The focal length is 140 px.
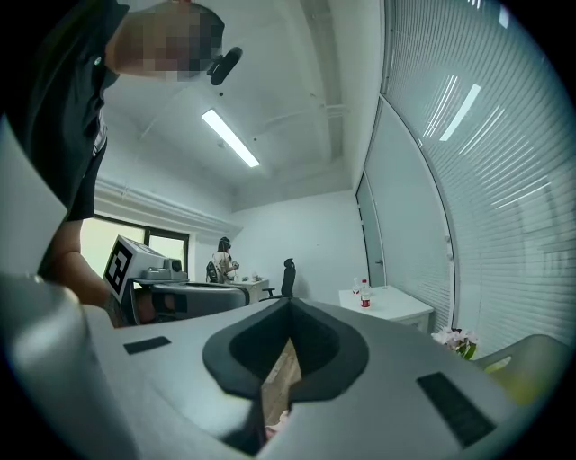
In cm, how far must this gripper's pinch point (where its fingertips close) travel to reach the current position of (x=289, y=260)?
235.5

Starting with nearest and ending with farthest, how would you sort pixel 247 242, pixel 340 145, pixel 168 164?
pixel 168 164
pixel 340 145
pixel 247 242

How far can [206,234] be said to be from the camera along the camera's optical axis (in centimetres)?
283.2

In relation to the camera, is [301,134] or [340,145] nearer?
[301,134]

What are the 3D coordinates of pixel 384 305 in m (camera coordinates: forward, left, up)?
(0.819, -0.703, -0.552)

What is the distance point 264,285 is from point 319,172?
278.2 cm

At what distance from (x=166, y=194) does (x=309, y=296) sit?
10.943 ft

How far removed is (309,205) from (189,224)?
2519 mm

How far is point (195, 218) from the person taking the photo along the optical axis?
91.08 inches

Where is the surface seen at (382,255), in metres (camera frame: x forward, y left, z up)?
(1.552, -1.186, -0.311)

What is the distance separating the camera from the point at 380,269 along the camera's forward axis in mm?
1660

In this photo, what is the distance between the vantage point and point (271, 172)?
3.20 m

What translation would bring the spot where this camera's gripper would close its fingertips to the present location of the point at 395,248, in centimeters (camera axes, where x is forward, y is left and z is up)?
(105.2, -105.9, -11.6)

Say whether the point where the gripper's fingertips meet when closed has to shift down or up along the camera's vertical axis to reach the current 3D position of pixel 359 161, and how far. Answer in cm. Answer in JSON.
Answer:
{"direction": "up", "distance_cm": 111.1}

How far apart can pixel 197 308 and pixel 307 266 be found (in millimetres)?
2686

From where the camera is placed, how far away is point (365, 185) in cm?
184.8

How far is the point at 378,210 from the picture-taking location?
1.51 meters

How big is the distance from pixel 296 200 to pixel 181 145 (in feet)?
8.92

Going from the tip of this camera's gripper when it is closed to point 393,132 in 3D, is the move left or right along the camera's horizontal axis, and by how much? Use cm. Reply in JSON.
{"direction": "right", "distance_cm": 82.9}

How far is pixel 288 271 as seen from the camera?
2376 millimetres

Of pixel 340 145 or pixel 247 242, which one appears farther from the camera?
pixel 247 242

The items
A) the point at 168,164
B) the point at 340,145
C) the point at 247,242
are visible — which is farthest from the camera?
the point at 247,242

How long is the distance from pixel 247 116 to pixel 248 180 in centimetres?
181.2

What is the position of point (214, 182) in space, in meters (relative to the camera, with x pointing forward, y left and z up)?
(3.045, 1.861, 1.211)

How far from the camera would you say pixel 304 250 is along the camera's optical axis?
277.0 centimetres

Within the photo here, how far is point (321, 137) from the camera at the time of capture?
7.326ft

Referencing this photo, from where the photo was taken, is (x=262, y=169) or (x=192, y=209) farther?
(x=262, y=169)
